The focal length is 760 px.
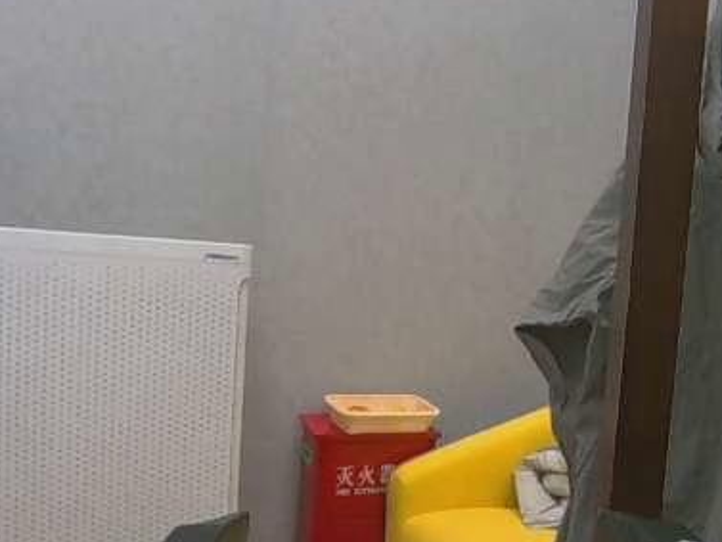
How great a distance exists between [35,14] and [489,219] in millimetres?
1089

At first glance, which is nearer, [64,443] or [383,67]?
[64,443]

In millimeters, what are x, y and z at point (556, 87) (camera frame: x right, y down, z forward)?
(488, -455, 1921)

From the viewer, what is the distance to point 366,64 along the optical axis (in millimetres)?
1796

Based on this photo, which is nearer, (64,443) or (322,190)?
(64,443)

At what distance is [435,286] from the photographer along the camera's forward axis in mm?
1856

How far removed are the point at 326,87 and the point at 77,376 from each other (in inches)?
35.06

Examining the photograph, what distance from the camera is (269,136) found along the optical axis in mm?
1737

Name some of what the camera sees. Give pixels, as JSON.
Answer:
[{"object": "red box", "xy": [366, 496]}]

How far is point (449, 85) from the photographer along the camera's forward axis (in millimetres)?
1852

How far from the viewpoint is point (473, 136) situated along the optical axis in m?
1.87

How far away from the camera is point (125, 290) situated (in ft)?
4.09

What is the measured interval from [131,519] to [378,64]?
1.14 metres

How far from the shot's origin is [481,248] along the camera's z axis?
6.179 ft

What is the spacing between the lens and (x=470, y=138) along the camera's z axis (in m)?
1.87

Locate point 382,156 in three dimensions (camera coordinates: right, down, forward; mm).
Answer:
(51, -266, 1812)

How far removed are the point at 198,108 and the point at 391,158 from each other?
0.45m
